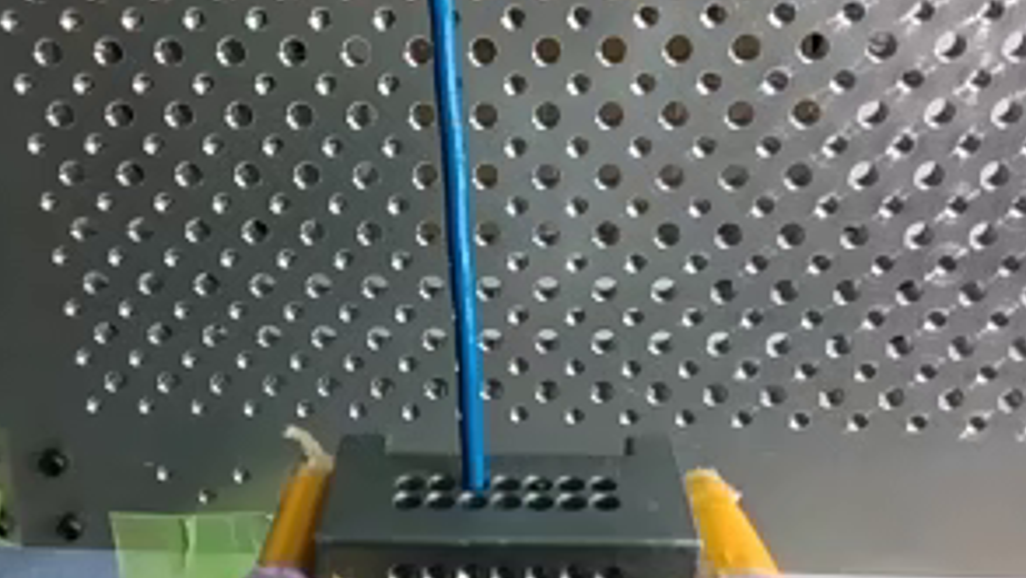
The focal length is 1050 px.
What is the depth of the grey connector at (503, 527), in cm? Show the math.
Real size ≈ 4.0 cm
Edges: (320, 526), (692, 530)
Size in pixels = √((692 − 320)² + (530 − 526)²) = 372 px
Distance from the camera = focal length × real size ÷ size in pixels = 1050 × 4.0 ÷ 372 = 11.3 cm
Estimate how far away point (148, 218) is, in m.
0.363
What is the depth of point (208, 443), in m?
0.402
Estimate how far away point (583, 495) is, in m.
0.116
